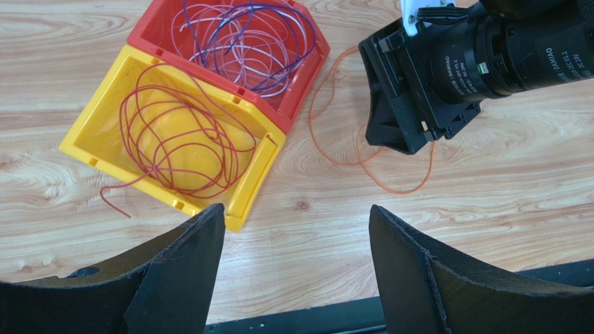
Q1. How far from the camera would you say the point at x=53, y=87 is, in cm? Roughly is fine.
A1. Roughly 38 cm

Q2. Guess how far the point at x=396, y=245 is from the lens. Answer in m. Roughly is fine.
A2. Roughly 0.11 m

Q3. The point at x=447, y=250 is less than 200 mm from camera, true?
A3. Yes

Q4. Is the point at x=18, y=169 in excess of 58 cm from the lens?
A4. No

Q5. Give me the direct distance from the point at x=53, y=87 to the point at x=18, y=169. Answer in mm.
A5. Roughly 103 mm

